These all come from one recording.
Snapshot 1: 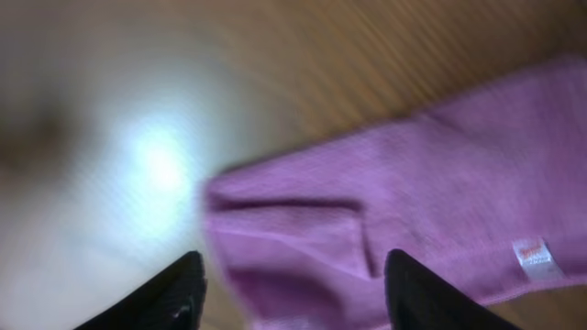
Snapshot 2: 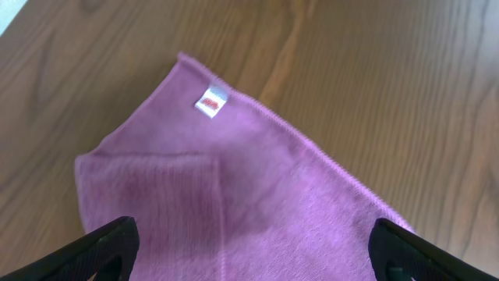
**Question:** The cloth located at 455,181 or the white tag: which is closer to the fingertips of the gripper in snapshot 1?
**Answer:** The cloth

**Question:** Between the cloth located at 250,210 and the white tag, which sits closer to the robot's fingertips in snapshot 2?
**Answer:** The cloth

